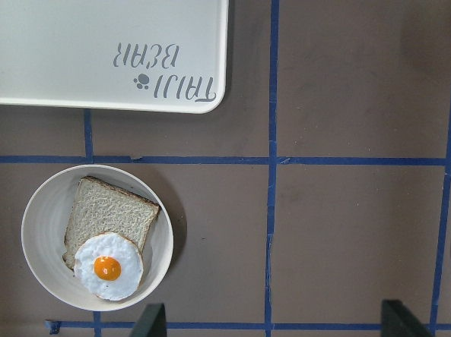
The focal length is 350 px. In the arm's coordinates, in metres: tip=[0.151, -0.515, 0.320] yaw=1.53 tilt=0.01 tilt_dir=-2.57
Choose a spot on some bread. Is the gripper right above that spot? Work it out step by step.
Bread: pixel (105, 208)
Going straight down, the gripper lands at: (256, 205)
Offset right in the image: about -0.197 m
Offset up in the image: about 0.001 m
Image right, in the arm's axes = (cos(yaw), sin(yaw)) = (cos(1.53), sin(1.53)) = (0.041, 0.999)
Image up, in the arm's axes = (-sin(yaw), cos(yaw)) = (-0.999, 0.041)
Move = offset right * image right + offset up * image up = -0.197 * (0.041, 0.999) + 0.001 * (-0.999, 0.041) = (-0.009, -0.197) m
Goal = tip + move = (0.151, -0.515) + (-0.009, -0.197) = (0.142, -0.712) m
Distance to move = sqrt((-0.009)^2 + (-0.197)^2) = 0.197 m
Lined up (within 0.02 m)? 0.197 >= 0.02, so no
